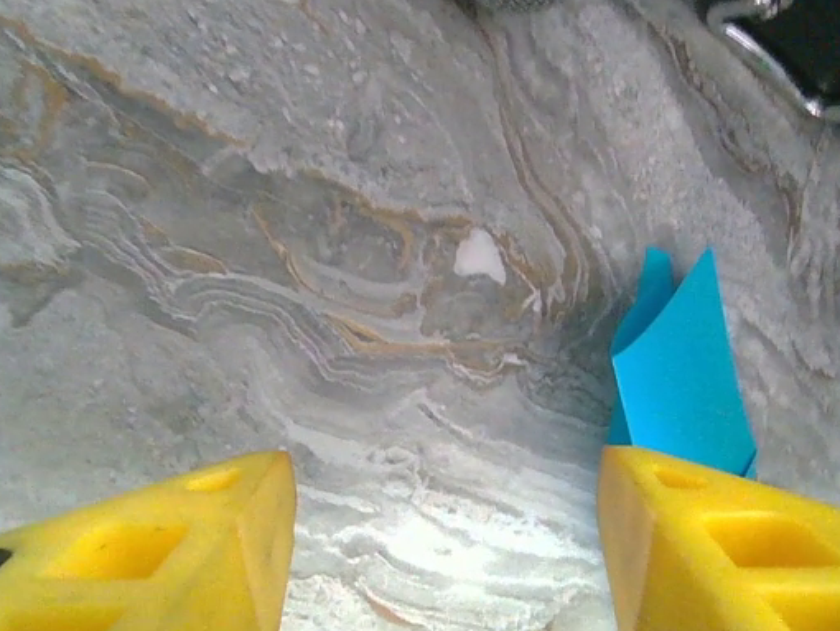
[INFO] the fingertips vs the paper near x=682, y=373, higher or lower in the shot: lower
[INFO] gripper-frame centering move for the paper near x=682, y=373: 9.0 centimetres to the right; 7.7 centimetres down
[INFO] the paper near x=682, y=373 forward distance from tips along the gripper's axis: 12.9 centimetres
